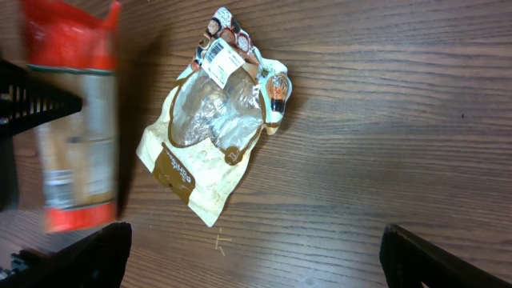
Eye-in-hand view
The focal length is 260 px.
**How far is it, along the gripper's heading, from the fingertips to the orange-ended spaghetti pack at pixel (70, 37)? Use a full sentence.**
Along the gripper's pointing direction, the orange-ended spaghetti pack at pixel (70, 37) lies ahead of the fingertips by 0.209 m.

**How much do the fingers need to go left or right to get in line with the orange-ended spaghetti pack at pixel (70, 37)? Use a full sentence.**
Measured left/right from the fingertips, the orange-ended spaghetti pack at pixel (70, 37) sits 0.188 m to the left.

**Tell me whether the hand should shift up or down, as the wrist camera sees it, to point at the orange-ended spaghetti pack at pixel (70, 37). Use a full sentence.**
For pointing at the orange-ended spaghetti pack at pixel (70, 37), the required shift in the wrist image is up.

